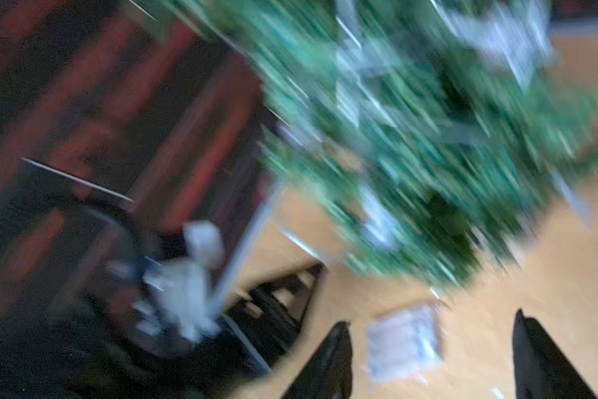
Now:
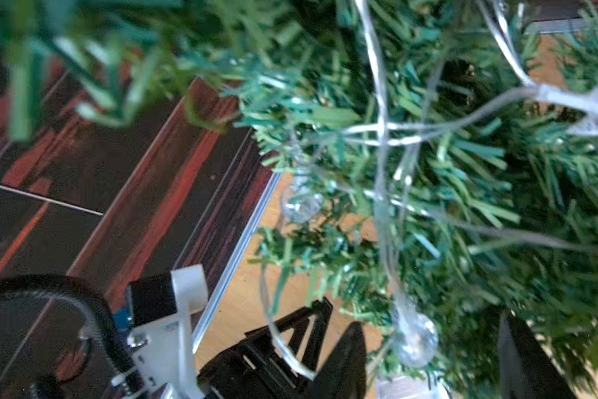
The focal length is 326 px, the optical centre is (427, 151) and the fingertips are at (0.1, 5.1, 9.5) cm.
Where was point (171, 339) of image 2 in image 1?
[190, 284]
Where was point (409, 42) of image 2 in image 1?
[375, 4]
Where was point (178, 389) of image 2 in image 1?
[196, 320]
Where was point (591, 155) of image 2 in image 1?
[506, 86]
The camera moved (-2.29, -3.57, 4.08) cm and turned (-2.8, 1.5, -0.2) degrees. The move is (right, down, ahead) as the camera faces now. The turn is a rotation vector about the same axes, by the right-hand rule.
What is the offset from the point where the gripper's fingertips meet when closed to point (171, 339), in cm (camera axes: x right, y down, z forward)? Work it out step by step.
Same point in image 1: (190, 284)
Lens distortion: small
Without the rotation = (190, 284) rotated by (2.8, -1.5, 0.2) degrees = (181, 267)
Shift in y = 267 - 339 = -72 px
Pixels from centre = 267 - 151 = 116 px
Depth = (focal length × move down - pixels from centre × move ahead) / shift = (326 × (-3.57) - 116 × 4.08) / (-72) = (-1163.82 - 473.28) / (-72) = -1637.1 / (-72) = 22.7 cm
Right of the camera ≈ -17.9 cm
Down from the camera ≈ 12.3 cm
Offset = (right, down, depth) - fingertips = (-17.9, 12.3, 22.7) - (0.1, 5.1, 9.5) = (-18.0, 7.2, 13.2) cm
Would the fingertips close on that exact spot? no
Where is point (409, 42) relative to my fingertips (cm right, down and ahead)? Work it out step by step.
Same point in image 1: (375, 4)
Lens distortion: small, but non-square pixels can throw off triangulation
Depth ≈ 9.2 cm
Right of the camera ≈ -0.5 cm
Down from the camera ≈ -2.9 cm
Offset = (right, down, depth) - fingertips = (-0.5, -2.9, 9.2) - (0.1, 5.1, 9.5) = (-0.6, -8.0, -0.3) cm
Would the fingertips close on that exact spot? no
